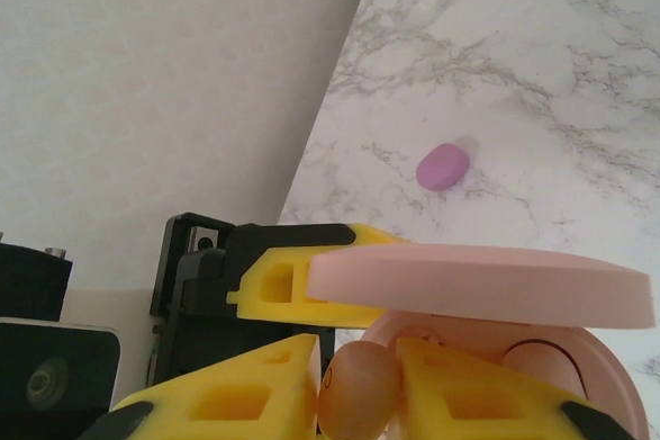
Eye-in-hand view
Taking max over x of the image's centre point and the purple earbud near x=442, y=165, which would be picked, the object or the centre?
The object.
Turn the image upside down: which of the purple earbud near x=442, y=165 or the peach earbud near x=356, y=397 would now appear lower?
The purple earbud.
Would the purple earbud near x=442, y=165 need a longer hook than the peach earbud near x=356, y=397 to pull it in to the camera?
Yes.
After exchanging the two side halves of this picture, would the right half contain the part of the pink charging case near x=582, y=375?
No.
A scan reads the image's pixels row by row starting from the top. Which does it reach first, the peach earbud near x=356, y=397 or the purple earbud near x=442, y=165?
The purple earbud.
